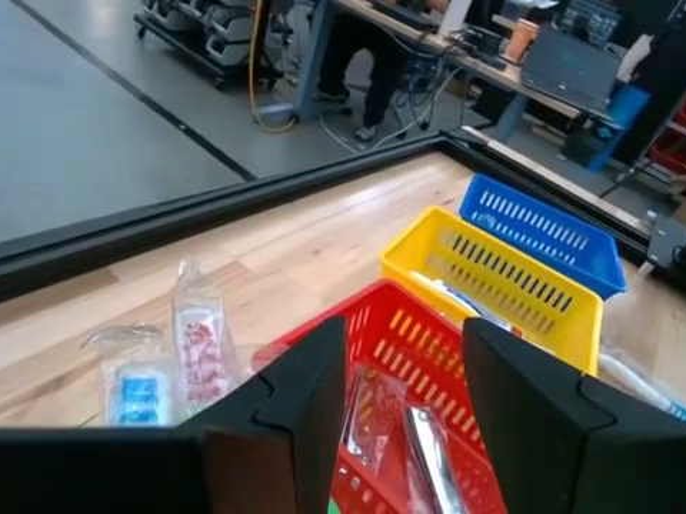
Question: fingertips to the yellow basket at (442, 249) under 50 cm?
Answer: Yes.

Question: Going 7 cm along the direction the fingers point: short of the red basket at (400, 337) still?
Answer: Yes.

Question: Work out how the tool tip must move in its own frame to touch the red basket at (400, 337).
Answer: Right: 1.1 cm / down: 8.7 cm / forward: 15.7 cm.

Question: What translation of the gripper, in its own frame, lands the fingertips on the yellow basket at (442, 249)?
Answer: Right: 5.4 cm / down: 6.9 cm / forward: 27.7 cm.

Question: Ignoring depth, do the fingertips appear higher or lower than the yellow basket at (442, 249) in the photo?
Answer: Lower.

